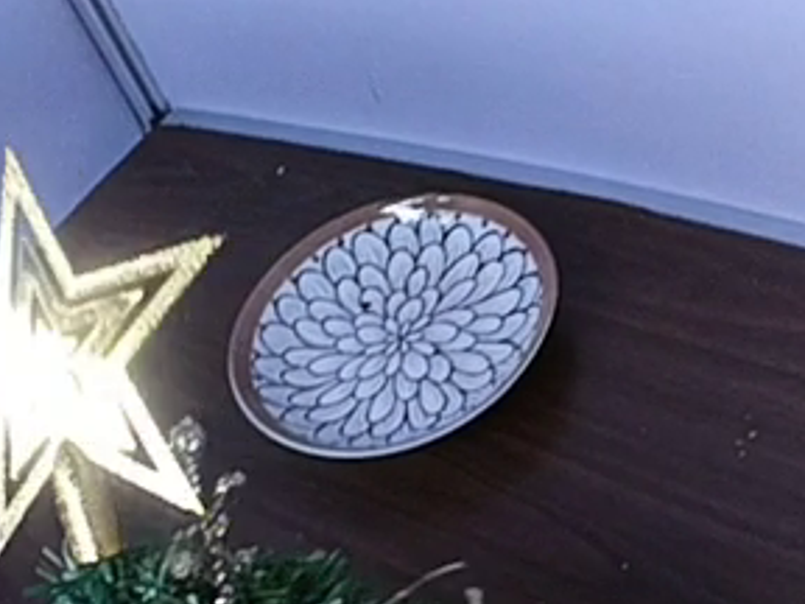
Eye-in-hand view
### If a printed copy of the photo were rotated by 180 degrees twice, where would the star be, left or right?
left

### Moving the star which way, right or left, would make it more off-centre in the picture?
left

